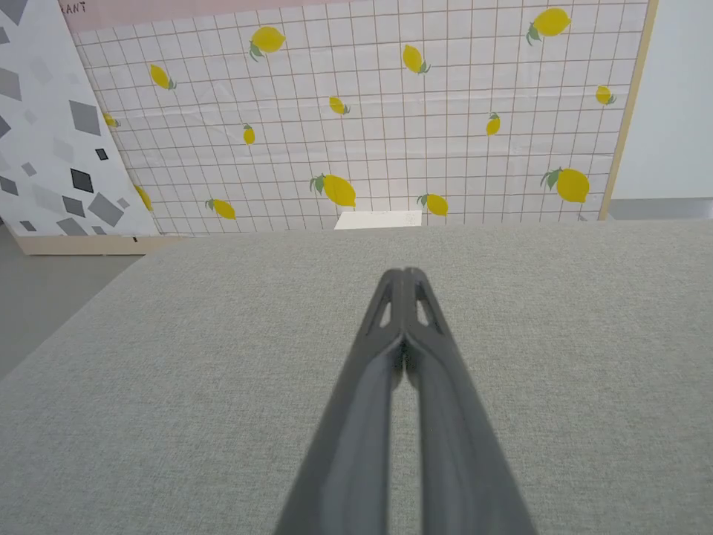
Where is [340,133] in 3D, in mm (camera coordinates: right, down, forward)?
(-40, -332, 895)

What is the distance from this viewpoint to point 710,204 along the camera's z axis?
1008 millimetres

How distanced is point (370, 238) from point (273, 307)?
145mm

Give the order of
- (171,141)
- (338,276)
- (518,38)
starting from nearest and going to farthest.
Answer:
(338,276)
(518,38)
(171,141)

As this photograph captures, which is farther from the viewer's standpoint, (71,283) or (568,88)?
(71,283)

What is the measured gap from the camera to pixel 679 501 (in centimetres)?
16.6

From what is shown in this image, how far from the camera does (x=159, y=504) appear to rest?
21.5 cm

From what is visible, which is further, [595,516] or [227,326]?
[227,326]

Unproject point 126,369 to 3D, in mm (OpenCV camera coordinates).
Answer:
(-185, 82, 309)

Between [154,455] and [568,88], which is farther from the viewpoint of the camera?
[568,88]

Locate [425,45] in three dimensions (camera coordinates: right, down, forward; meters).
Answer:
(0.145, -0.477, 0.751)

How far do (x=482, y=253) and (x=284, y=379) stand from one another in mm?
228

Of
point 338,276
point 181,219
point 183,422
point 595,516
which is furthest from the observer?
point 181,219

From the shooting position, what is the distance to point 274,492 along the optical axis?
0.685ft

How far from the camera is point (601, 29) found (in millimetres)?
672

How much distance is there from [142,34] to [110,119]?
253 mm

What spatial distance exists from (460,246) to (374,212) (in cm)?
62.7

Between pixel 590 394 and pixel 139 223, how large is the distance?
49.86 inches

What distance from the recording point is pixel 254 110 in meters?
0.896

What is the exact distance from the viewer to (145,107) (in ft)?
3.078

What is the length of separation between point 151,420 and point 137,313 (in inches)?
5.76

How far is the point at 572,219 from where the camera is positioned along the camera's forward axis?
0.901 metres

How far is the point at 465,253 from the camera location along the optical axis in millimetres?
374
